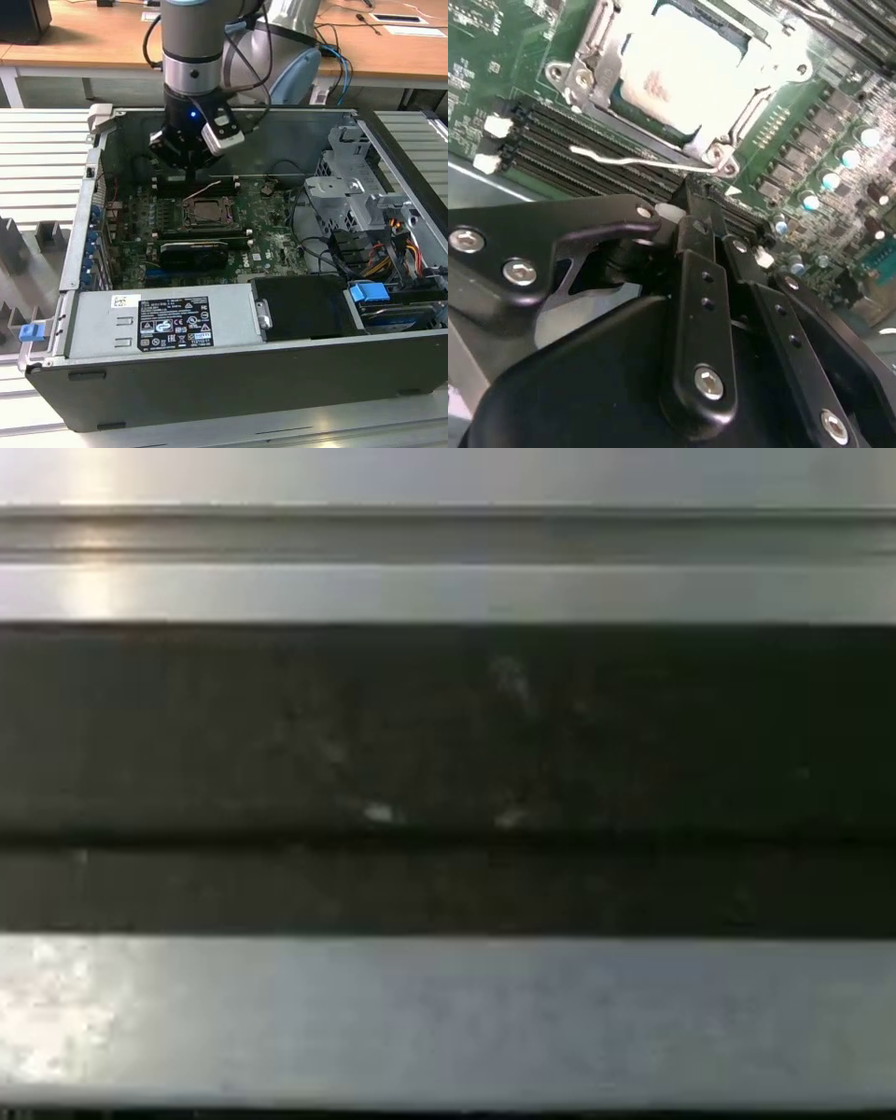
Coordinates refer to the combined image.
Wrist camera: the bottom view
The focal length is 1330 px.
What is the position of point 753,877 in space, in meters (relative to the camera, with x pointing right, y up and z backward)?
(0.012, -0.004, -0.051)

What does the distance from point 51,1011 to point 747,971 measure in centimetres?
2.7

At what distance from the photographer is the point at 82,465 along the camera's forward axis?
0.226 m

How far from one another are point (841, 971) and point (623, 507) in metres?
0.186

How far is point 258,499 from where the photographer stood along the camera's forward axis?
22.6 cm

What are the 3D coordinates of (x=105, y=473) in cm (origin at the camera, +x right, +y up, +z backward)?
(-5.9, 5.4, -22.6)

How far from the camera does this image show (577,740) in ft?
0.163

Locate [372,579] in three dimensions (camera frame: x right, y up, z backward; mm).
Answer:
(-13, 35, -229)

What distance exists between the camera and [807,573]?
23.0 centimetres

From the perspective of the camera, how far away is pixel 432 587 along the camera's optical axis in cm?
22.9

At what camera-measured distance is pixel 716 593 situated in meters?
0.229

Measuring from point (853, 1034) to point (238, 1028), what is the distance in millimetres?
24

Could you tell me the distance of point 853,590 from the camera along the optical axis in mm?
229

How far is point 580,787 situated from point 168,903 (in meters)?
0.016

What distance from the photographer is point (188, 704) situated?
50 mm

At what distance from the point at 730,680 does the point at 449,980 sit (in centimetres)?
1.6

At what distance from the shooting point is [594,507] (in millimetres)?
228
